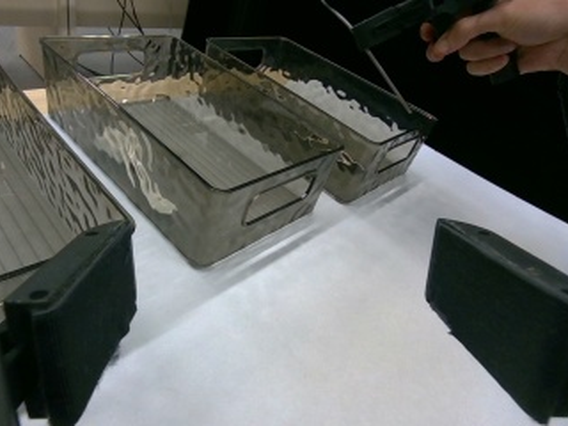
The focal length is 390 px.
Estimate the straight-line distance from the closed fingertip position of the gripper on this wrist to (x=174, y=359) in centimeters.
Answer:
15.2

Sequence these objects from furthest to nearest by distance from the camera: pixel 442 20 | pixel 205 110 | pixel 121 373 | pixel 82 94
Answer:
pixel 205 110 → pixel 442 20 → pixel 82 94 → pixel 121 373

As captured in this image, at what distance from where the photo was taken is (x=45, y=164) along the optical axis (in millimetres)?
260

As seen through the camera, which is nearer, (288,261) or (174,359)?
(174,359)

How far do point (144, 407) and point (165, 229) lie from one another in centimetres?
13.0

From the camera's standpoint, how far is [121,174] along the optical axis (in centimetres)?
30.9

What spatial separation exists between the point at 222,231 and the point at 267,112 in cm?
16.7

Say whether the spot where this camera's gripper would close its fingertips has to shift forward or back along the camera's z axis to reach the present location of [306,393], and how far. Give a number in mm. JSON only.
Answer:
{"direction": "forward", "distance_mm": 122}

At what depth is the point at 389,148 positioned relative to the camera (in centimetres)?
39.0

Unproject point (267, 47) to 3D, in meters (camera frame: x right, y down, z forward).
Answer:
(-0.025, -0.240, 0.555)

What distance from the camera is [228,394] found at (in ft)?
0.715

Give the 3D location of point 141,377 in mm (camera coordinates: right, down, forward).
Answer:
(-80, 92, 209)

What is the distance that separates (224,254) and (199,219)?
0.049 m

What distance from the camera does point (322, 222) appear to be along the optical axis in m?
0.375

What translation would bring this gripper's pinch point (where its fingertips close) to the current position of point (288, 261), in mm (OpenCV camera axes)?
(2, 34, 206)

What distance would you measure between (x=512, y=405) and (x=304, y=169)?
22.0 centimetres

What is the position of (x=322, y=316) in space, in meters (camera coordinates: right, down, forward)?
(0.027, 0.076, 0.285)

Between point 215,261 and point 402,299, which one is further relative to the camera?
point 402,299

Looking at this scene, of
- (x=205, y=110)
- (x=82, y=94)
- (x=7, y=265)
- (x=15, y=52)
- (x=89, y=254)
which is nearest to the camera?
(x=89, y=254)

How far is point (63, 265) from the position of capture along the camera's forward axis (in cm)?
7.2

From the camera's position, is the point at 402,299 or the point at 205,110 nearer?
the point at 402,299

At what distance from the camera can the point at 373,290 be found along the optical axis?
0.324m

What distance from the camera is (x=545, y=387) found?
0.071 m

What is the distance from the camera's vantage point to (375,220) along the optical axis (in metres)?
0.405

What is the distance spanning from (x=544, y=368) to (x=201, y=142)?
38.8 cm

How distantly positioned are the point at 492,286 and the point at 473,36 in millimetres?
330

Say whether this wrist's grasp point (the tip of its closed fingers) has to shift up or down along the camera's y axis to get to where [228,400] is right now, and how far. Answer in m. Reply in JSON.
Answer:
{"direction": "down", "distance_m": 0.100}
